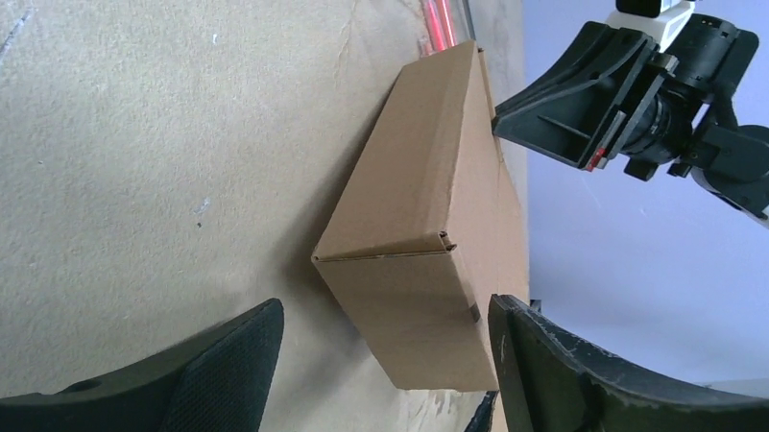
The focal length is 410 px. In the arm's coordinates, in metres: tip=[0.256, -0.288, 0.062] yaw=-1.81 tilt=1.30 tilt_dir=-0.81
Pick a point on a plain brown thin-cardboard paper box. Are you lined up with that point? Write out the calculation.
Plain brown thin-cardboard paper box: pixel (420, 250)
Where the gripper would land if it went straight down: (387, 301)
Error right in the image ~ -0.009 m, after correcting for the viewing angle (in raw pixels, the point is right of the landing spot)
Error up in the image ~ 0.017 m
Image right, in the arm's axes = (cos(yaw), sin(yaw)) = (cos(-1.81), sin(-1.81)) = (-0.237, -0.972)
Image up, in the arm's axes = (-sin(yaw), cos(yaw)) = (0.972, -0.237)
Move = error right * image right + error up * image up = -0.009 * (-0.237, -0.972) + 0.017 * (0.972, -0.237) = (0.019, 0.005) m
Goal = tip + move = (0.256, -0.288) + (0.019, 0.005) = (0.275, -0.283) m
Length of the move = sqrt(0.019**2 + 0.005**2) = 0.01965 m
Lined up (within 0.02 m)? 0.01965 < 0.02, so yes
